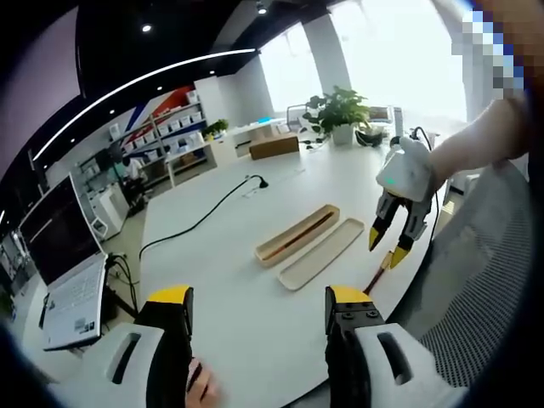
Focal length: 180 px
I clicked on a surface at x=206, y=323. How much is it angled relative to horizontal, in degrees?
~0°.
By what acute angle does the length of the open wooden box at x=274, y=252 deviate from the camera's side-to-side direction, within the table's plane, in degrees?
~33°.
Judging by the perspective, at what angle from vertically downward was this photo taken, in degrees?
~60°.
